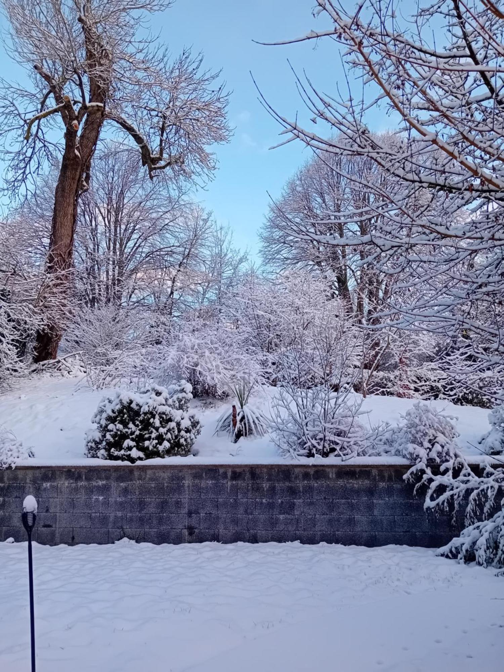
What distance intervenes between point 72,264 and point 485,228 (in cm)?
1129

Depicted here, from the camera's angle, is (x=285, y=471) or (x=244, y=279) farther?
(x=244, y=279)

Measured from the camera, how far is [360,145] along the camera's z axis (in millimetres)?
2637

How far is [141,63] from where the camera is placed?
1153cm

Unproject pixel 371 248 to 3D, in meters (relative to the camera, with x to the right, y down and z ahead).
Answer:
(0.80, -0.59, 3.48)

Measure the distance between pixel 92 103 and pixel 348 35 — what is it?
36.8ft

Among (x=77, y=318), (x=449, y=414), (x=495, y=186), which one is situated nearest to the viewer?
(x=495, y=186)

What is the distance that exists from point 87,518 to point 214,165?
30.7 feet

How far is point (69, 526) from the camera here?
6520 millimetres

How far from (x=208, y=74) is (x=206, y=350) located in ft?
23.6

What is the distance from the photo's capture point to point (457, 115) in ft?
9.82

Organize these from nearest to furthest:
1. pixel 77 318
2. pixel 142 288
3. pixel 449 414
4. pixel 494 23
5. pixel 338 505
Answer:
pixel 494 23 < pixel 338 505 < pixel 449 414 < pixel 77 318 < pixel 142 288

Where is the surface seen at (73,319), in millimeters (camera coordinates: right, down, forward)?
(-4377, -399, 12695)

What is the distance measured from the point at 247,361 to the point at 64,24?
793cm

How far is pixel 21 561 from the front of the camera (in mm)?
5656

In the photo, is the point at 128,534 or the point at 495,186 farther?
the point at 128,534

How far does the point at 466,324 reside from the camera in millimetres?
2832

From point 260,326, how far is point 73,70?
6.91 meters

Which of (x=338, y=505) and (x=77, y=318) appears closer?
(x=338, y=505)

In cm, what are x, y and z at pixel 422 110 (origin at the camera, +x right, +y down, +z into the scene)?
(94, -125, 287)

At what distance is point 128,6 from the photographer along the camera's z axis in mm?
11391

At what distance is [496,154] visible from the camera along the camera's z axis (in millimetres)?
2369

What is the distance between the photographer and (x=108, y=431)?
6.79 metres
